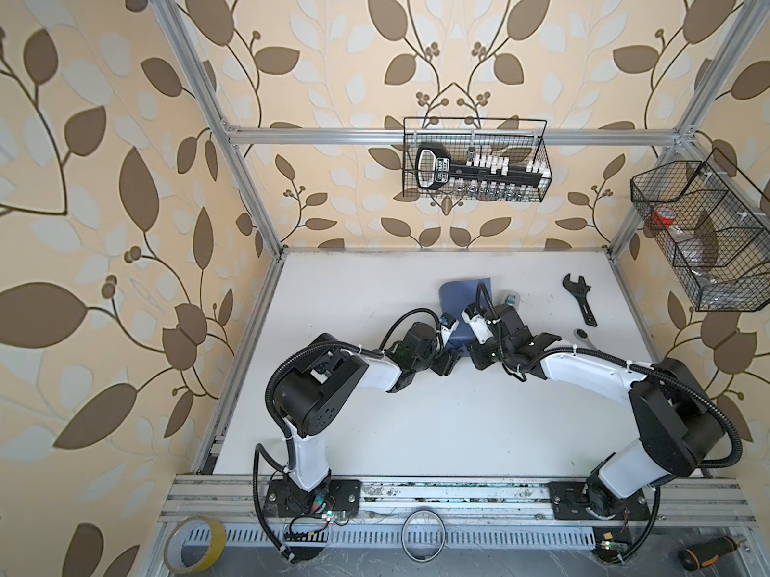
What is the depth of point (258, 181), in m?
1.060
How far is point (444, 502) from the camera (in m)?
0.766
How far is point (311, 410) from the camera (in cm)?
48.7
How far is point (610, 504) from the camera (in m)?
0.660
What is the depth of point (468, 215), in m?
1.149
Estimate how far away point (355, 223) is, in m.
1.179
